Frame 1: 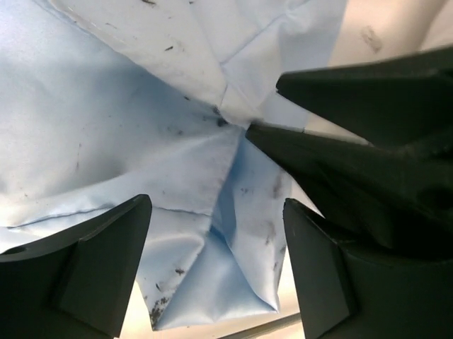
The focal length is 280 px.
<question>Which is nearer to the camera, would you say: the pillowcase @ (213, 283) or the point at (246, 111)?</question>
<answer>the point at (246, 111)</answer>
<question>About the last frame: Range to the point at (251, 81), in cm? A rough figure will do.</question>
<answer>20 cm</answer>
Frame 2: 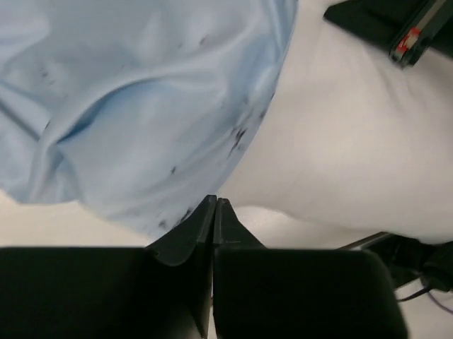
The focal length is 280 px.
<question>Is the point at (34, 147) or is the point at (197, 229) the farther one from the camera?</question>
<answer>the point at (34, 147)</answer>
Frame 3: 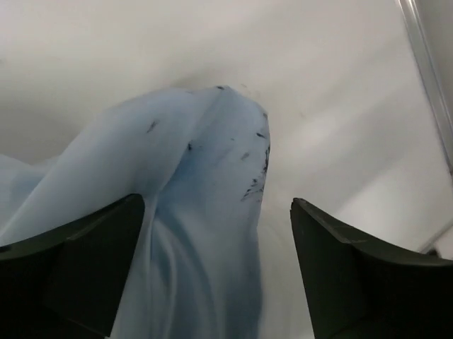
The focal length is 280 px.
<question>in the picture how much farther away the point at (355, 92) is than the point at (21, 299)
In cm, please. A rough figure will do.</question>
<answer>36 cm</answer>
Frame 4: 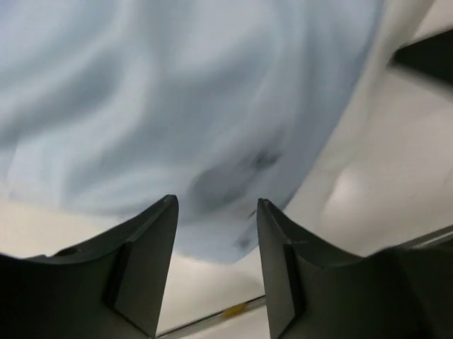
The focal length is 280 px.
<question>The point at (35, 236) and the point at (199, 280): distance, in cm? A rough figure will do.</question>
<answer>23 cm</answer>
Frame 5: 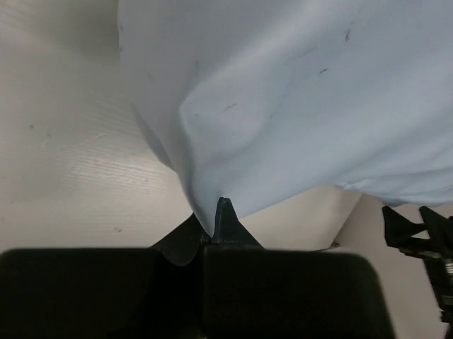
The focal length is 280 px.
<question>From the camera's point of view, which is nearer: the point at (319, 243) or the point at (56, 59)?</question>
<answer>the point at (56, 59)</answer>
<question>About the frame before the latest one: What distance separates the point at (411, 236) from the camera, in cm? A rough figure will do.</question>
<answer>38 cm</answer>
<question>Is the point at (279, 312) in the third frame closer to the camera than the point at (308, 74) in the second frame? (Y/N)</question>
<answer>N</answer>
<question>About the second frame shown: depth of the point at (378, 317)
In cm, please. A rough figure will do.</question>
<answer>3 cm</answer>
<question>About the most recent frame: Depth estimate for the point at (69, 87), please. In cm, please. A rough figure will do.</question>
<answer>19 cm</answer>
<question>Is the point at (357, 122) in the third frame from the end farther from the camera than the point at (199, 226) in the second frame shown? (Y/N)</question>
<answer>Y</answer>
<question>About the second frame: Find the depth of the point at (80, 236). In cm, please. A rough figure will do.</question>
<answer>40 cm</answer>
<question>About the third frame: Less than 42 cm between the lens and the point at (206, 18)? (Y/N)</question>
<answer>Y</answer>
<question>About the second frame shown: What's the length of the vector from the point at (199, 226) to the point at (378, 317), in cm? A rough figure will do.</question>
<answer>7 cm</answer>
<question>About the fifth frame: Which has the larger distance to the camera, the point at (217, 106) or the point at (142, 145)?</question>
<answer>the point at (142, 145)</answer>
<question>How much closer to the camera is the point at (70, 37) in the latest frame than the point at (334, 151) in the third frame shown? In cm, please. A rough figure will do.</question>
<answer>24 cm</answer>
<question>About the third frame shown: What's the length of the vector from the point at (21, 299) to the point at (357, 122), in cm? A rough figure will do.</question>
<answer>45 cm</answer>
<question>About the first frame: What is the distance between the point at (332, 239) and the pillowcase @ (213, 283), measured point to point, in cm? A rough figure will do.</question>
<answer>16 cm</answer>
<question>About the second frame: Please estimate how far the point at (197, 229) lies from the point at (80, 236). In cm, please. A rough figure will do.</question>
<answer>37 cm</answer>
